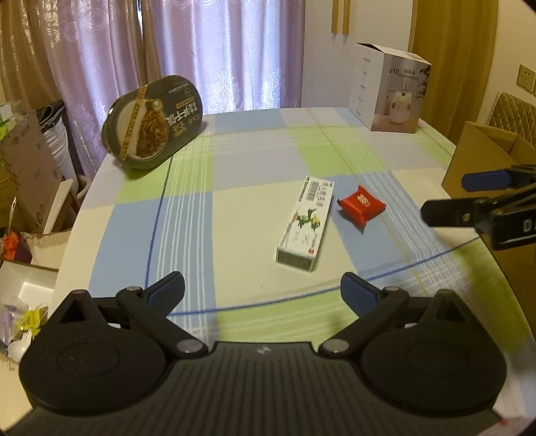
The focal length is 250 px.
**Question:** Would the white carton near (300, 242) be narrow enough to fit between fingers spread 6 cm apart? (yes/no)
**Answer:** Yes

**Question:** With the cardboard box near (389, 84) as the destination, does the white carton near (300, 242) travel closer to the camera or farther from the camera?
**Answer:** Farther

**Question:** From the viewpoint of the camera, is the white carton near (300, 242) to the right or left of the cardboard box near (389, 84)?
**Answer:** Left

